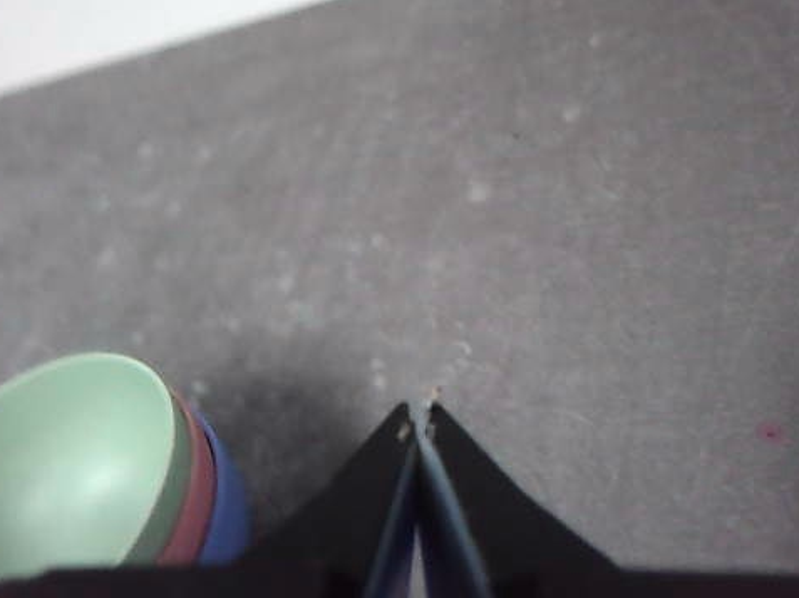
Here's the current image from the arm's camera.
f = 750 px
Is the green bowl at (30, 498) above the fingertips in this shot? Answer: no
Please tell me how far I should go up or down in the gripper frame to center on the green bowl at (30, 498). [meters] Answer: down 0.176m
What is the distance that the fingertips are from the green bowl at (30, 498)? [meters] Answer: 0.338m
